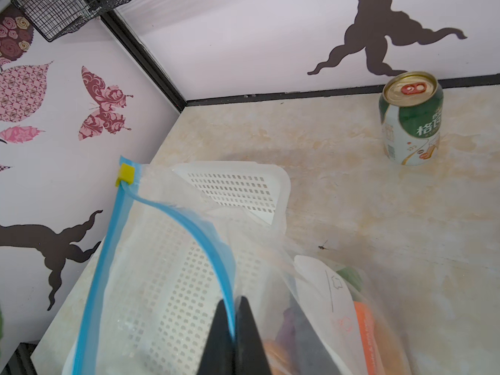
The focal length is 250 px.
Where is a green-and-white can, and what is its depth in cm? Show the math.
Position in the image: (412, 96)
Opposite edges: (410, 71), (410, 165)
Apparent size = 165 - 71 = 94 px
Actual size ~ 11.7 cm
Depth = focal length * actual size / apparent size = 250 * 11.7 / 94 = 31.1 cm
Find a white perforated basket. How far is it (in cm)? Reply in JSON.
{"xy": [246, 184], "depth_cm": 39.8}
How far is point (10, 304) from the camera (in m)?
0.579
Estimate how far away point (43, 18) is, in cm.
54.6
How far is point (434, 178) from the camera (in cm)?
33.7
